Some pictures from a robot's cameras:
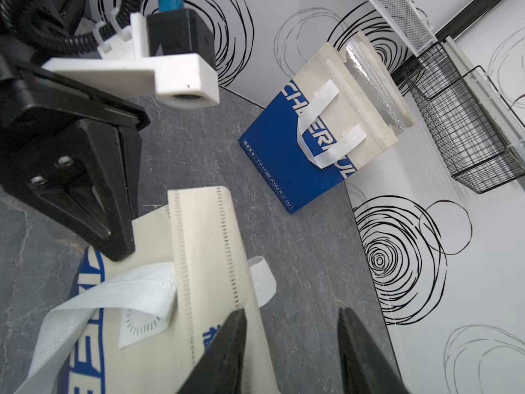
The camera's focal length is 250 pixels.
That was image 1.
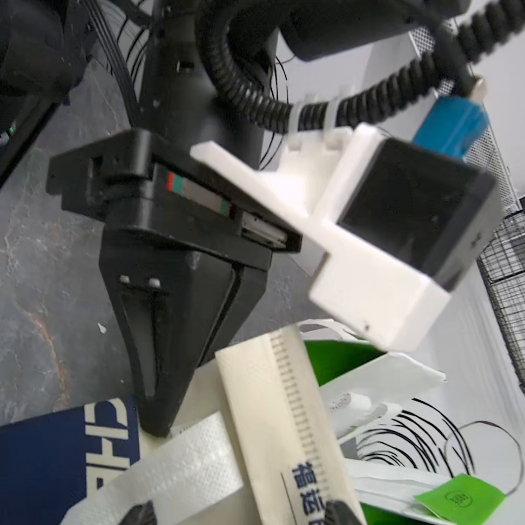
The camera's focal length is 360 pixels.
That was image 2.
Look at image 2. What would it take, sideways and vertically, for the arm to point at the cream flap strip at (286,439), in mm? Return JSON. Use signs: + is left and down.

{"left_mm": -14, "down_mm": -1}

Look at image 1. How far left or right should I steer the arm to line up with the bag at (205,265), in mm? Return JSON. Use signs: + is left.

{"left_mm": 47}

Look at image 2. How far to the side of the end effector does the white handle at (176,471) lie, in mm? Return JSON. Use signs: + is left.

{"left_mm": 24}

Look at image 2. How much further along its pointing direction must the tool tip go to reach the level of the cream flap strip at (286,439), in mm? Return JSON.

{"result_mm": 25}

